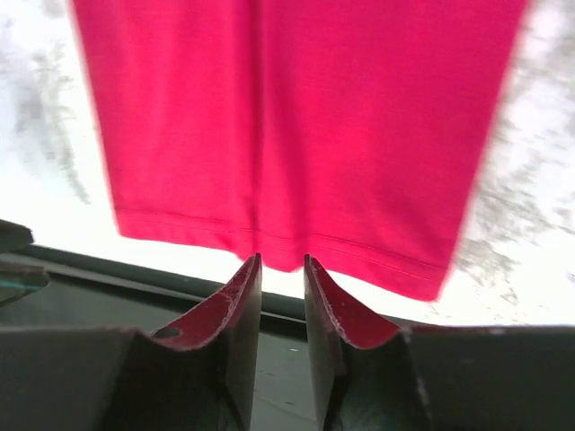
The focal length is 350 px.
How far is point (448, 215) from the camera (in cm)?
17.2
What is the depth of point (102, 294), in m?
0.287
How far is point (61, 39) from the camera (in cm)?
20.2
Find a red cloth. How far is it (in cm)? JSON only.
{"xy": [290, 129], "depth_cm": 17.9}
